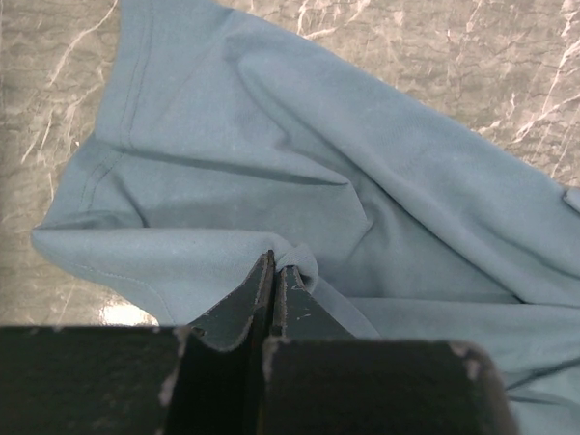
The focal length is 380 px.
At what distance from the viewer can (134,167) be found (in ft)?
0.84

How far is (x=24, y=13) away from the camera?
259mm

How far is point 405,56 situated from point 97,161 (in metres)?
0.23

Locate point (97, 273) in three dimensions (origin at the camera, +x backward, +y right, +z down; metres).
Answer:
(-0.241, -0.123, 0.036)

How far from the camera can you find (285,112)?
0.26 meters

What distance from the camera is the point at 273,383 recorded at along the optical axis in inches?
1.23

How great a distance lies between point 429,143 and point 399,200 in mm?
48

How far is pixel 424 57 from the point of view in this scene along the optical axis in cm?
27.4

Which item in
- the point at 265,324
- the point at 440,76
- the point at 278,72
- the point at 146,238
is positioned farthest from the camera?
the point at 440,76

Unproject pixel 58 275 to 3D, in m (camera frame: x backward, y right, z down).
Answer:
(-0.257, -0.158, 0.039)

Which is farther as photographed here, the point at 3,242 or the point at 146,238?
the point at 3,242

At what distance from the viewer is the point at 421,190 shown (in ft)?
0.85

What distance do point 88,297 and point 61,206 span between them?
6.4 centimetres

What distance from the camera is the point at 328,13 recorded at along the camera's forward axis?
271 millimetres

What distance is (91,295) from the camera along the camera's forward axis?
0.844 feet

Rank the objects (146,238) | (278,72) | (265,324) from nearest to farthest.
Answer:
(265,324), (146,238), (278,72)

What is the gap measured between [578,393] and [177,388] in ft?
1.08

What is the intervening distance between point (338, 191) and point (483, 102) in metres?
0.13

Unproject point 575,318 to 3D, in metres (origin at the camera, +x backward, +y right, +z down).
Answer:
(-0.258, 0.199, 0.071)

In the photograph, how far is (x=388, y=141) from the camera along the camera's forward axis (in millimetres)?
263

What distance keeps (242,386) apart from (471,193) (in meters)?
0.25

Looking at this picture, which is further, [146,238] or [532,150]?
[532,150]
